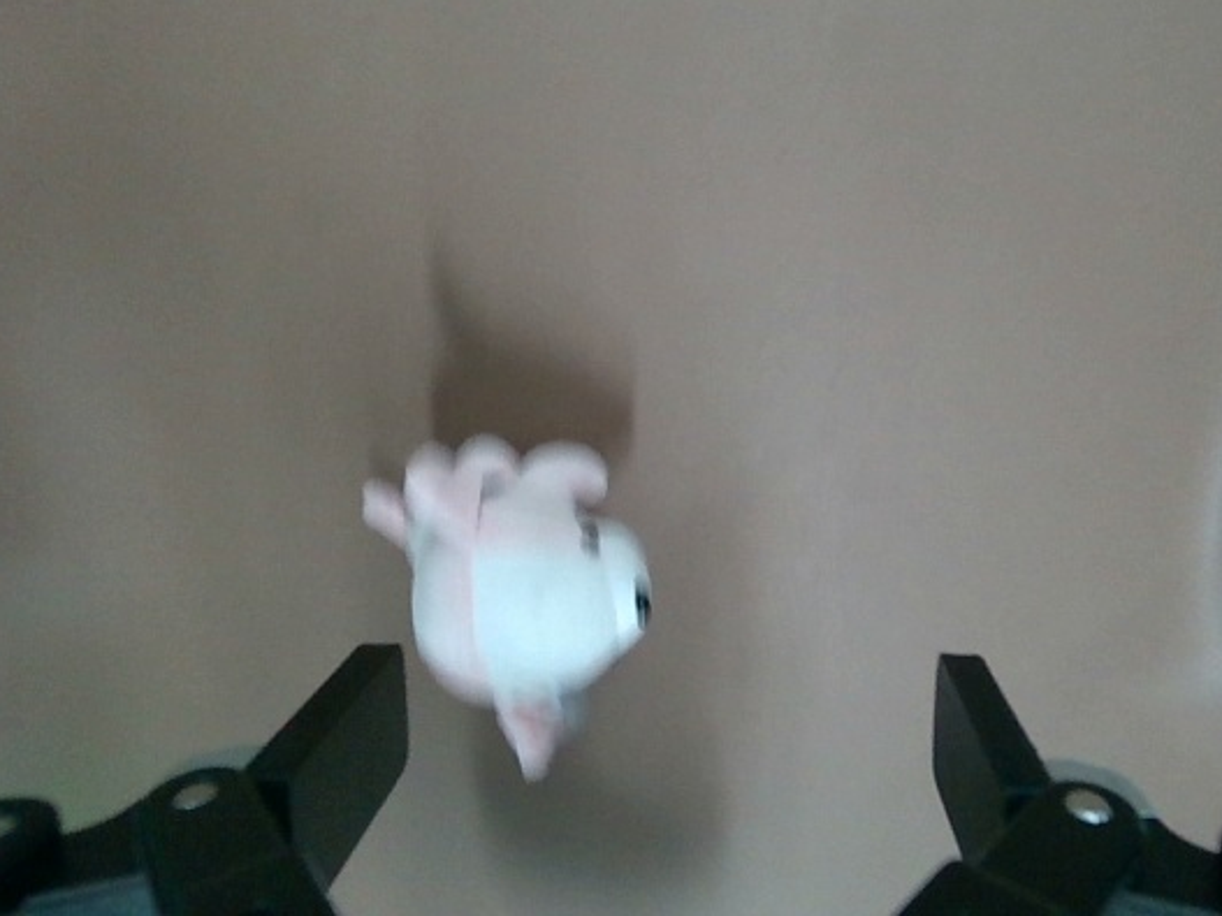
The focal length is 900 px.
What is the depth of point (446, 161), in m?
0.487
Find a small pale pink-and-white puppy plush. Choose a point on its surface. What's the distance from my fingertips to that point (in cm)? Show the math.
Where the fingertips would meet: pixel (671, 709), depth ≈ 16.4 cm
Small pale pink-and-white puppy plush: pixel (527, 585), depth ≈ 41.3 cm
Forward = object depth - fingertip depth = 41.3 - 16.4 = 24.9 cm
Right of the fingertips ≈ -8.2 cm
Down from the fingertips ≈ 3.7 cm
Total distance = sqrt(forward^2 + right^2 + down^2) = sqrt(24.9^2 + (-8.2)^2 + 3.7^2) = 26.5 cm
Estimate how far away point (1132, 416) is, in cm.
53.8
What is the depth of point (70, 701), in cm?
59.0
